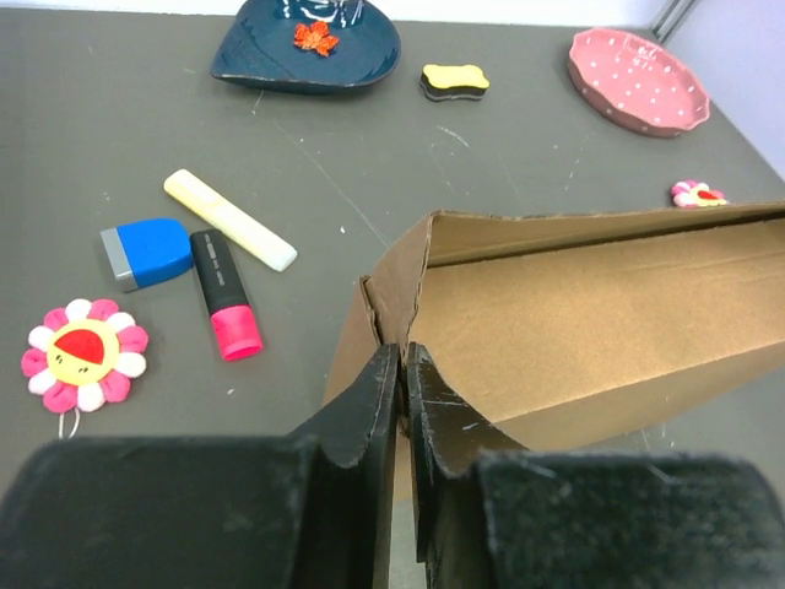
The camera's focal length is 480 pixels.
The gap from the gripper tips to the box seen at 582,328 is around 7.8 centimeters.
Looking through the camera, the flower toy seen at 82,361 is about 28.4 centimeters away.
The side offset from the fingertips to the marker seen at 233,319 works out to 11.3 centimeters to the left.
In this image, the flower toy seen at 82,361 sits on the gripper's left.
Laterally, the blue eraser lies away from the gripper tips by 17.4 centimeters to the left.
